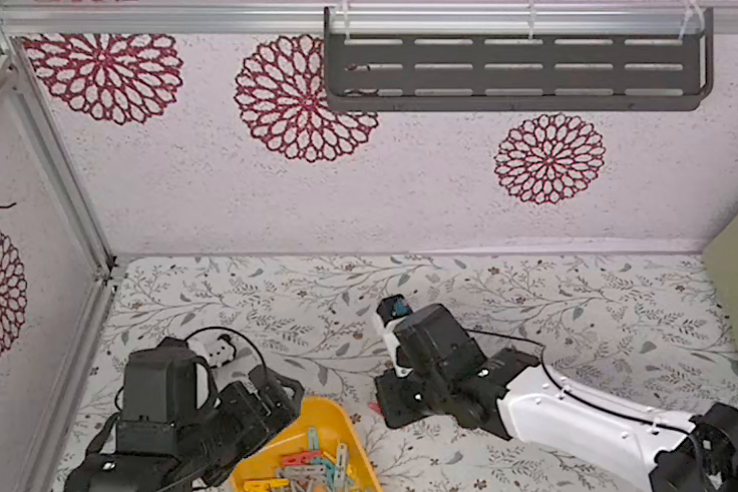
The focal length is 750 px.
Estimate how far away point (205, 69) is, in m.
1.020
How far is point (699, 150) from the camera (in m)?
1.147
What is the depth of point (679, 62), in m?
0.952
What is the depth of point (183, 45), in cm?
99.2
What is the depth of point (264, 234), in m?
1.255
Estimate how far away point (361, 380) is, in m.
1.089
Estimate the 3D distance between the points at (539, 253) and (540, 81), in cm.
36.1
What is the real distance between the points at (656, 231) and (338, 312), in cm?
55.3
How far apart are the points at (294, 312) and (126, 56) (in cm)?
42.8
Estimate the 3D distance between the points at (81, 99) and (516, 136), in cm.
62.8
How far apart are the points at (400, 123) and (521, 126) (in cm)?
18.0
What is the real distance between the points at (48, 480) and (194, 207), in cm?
46.7
